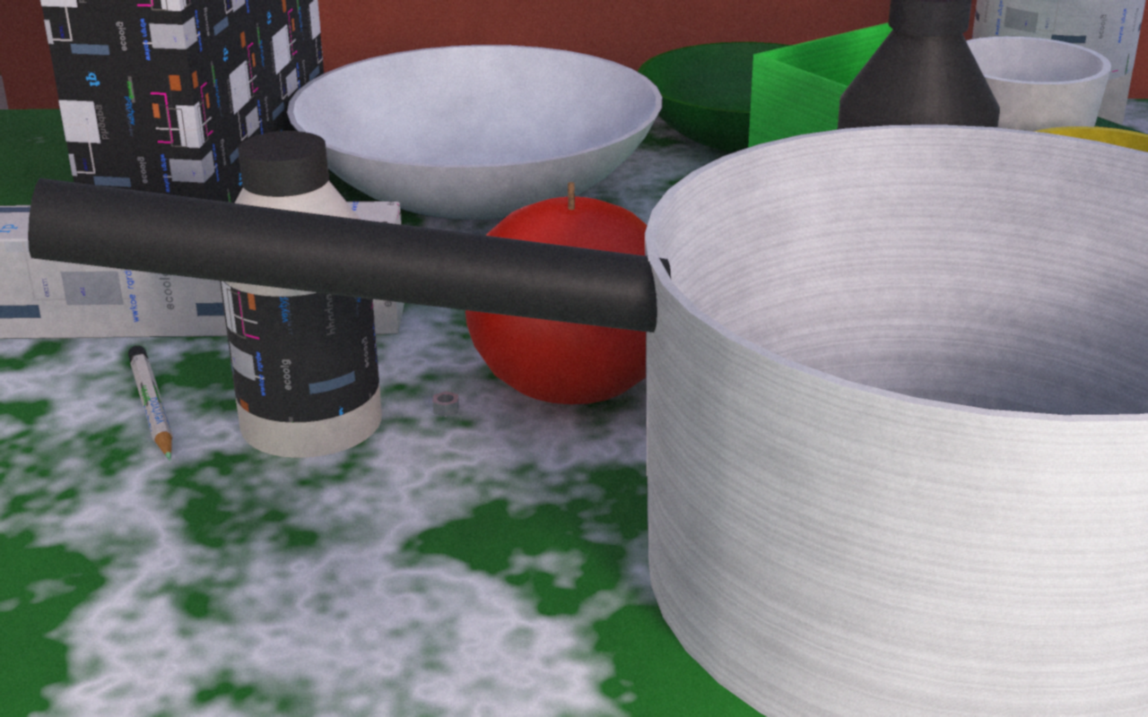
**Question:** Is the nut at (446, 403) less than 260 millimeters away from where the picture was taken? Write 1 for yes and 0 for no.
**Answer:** 0

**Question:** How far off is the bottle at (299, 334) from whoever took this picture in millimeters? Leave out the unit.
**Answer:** 513

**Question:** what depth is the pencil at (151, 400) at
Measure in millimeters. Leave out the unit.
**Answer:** 561

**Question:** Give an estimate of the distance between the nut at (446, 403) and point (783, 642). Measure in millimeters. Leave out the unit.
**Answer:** 202

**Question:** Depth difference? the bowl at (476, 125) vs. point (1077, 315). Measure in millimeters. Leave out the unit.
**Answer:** 297

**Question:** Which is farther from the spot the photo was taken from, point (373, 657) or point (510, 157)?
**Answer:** point (510, 157)

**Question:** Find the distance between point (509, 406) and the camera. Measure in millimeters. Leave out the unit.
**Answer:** 569

